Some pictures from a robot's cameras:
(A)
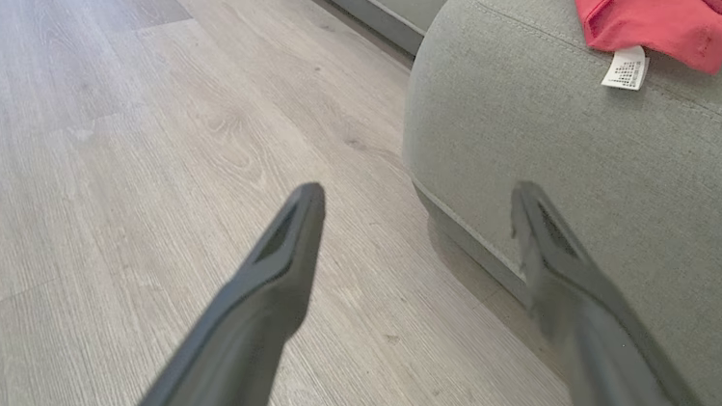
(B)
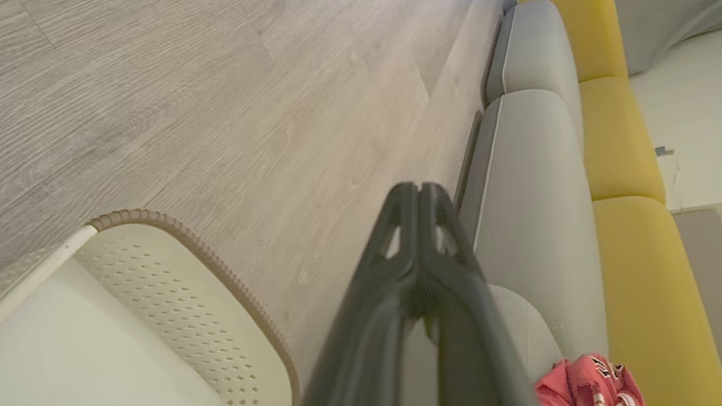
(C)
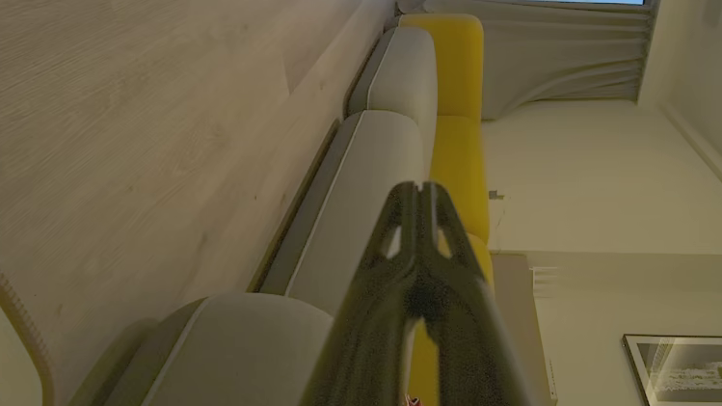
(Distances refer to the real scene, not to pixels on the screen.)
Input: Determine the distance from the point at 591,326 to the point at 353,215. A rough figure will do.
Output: 172 centimetres.
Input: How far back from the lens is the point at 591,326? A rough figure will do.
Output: 241 centimetres.
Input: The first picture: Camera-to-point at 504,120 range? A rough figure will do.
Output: 40 centimetres.
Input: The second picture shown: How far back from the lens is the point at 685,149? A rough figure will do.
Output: 241 centimetres.
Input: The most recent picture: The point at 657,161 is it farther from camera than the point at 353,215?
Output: Yes.
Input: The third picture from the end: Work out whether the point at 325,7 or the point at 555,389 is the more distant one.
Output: The point at 325,7.
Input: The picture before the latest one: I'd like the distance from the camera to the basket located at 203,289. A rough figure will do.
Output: 48 centimetres.
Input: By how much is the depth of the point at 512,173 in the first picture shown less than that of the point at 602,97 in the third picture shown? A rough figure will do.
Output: 341 centimetres.
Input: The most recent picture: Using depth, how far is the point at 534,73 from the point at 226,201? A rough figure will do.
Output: 323 centimetres.
